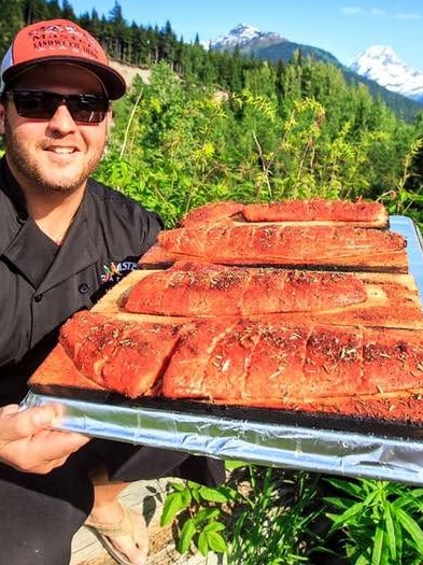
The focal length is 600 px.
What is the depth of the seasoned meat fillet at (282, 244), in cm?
78.5
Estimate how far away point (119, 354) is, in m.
0.60
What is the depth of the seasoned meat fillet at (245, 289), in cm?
66.8
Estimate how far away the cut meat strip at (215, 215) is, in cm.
92.2
